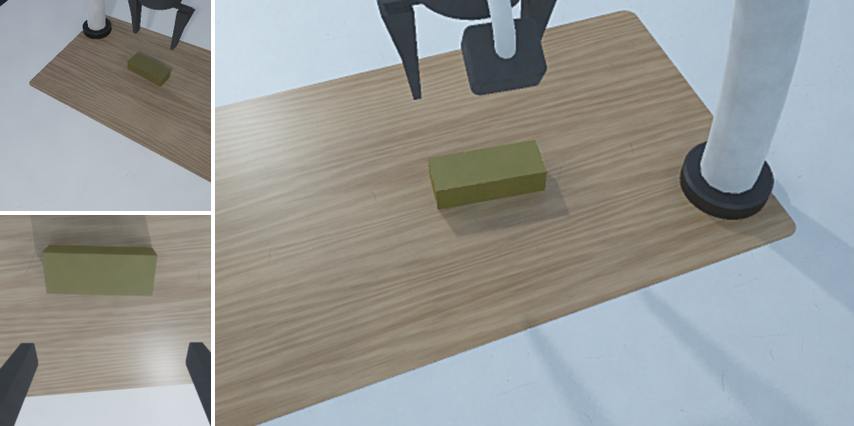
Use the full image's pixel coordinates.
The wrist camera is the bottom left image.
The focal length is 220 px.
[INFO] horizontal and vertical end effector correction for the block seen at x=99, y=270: 1.2 cm left and 1.6 cm up.
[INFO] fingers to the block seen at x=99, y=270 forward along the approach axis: 9.7 cm.
